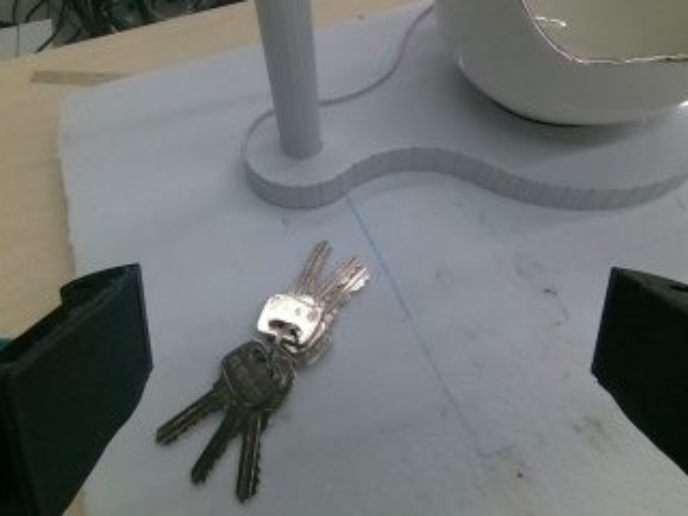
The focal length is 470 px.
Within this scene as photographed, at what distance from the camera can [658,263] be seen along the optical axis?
8.21 inches

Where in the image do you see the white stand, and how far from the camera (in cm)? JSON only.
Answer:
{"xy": [439, 132], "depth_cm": 23.1}

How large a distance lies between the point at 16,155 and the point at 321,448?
24.8 cm

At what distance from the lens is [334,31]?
11.30 inches

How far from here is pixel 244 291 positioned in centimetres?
20.2

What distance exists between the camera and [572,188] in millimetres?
215

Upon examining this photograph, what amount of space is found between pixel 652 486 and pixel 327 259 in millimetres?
145

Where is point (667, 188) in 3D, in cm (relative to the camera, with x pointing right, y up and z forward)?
(15.2, 3.3, 22.4)

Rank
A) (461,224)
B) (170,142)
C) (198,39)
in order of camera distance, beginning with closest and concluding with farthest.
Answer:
(461,224) < (170,142) < (198,39)

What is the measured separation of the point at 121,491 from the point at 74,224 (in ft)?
0.412

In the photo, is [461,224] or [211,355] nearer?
[211,355]

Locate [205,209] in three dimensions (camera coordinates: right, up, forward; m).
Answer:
(-0.067, 0.023, 0.224)

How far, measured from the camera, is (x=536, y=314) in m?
0.197

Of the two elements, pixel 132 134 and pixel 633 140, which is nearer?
pixel 633 140

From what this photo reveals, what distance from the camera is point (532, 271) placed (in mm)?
207

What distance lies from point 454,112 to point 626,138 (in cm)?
8.2

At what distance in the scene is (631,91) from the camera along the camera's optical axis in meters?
0.181

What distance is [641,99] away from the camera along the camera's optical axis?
186mm
